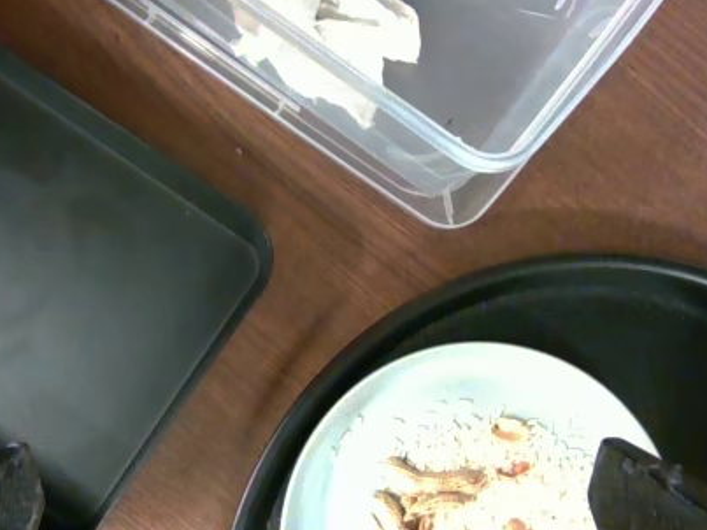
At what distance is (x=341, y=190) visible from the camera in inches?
11.87

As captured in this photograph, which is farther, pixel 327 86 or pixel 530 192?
pixel 530 192

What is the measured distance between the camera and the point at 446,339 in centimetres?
29.2

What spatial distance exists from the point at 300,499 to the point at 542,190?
201 mm

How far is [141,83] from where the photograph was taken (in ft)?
0.984

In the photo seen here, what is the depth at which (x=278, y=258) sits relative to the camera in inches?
11.61

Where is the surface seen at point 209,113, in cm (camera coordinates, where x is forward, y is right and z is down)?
(30.1, -7.7, -8.1)

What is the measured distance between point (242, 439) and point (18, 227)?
6.31 inches

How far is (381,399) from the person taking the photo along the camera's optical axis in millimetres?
278

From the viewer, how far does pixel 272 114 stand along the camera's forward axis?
30.1 centimetres

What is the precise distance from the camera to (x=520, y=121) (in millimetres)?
307

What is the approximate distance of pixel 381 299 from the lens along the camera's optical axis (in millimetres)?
297

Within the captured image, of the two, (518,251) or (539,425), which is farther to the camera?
(518,251)

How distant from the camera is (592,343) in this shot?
29.8cm

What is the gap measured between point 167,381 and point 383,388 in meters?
0.109

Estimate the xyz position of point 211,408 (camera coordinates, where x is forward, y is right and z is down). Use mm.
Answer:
(285, -72, 73)

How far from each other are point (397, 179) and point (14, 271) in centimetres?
20.4

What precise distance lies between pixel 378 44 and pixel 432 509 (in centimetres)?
23.3

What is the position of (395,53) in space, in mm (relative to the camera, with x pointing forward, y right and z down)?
(299, 21, -110)

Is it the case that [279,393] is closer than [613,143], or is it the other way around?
[279,393]

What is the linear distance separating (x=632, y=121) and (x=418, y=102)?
4.66 inches
